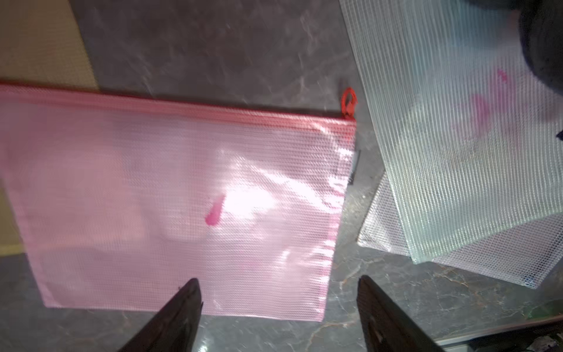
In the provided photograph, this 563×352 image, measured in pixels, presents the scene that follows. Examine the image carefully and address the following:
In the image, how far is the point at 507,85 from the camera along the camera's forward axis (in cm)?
18.1

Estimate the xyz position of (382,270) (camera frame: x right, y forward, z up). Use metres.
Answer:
(0.123, 0.236, -0.107)

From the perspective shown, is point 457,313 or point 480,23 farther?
point 457,313

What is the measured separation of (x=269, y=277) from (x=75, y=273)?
0.223 meters

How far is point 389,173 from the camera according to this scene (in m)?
0.203

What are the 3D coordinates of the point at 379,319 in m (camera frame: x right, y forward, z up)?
(0.038, 0.075, -0.051)

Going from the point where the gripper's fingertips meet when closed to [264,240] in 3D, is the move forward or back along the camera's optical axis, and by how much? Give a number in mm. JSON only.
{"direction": "forward", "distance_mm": 124}

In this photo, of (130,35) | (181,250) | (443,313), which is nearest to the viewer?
(130,35)

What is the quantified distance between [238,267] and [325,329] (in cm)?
14.5

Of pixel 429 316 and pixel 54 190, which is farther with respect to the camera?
pixel 429 316

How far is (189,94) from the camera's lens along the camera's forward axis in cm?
17.8

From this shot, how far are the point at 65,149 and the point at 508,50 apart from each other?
41.4 centimetres

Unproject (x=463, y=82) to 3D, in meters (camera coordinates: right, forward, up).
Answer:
(0.167, 0.179, 0.079)

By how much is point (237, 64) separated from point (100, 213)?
7.87 inches

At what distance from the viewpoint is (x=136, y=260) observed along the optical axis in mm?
223

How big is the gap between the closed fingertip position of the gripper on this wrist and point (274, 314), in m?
0.195

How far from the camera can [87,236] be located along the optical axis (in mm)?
213

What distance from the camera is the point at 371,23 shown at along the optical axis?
16.6 centimetres

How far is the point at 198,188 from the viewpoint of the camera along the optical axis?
0.201 metres

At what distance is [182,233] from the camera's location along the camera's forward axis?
0.215 meters

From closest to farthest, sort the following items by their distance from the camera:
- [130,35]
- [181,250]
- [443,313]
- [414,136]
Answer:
[130,35] → [414,136] → [181,250] → [443,313]

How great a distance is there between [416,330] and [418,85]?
188mm

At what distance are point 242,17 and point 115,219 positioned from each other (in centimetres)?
22.3

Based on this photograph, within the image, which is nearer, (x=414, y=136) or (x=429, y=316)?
(x=414, y=136)

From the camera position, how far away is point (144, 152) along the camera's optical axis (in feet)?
0.624

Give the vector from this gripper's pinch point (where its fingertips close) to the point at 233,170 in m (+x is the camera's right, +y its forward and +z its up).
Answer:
(-0.046, 0.102, 0.054)

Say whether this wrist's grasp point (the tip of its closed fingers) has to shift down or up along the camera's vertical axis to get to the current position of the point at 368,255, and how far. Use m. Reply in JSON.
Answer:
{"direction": "down", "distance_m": 0.037}
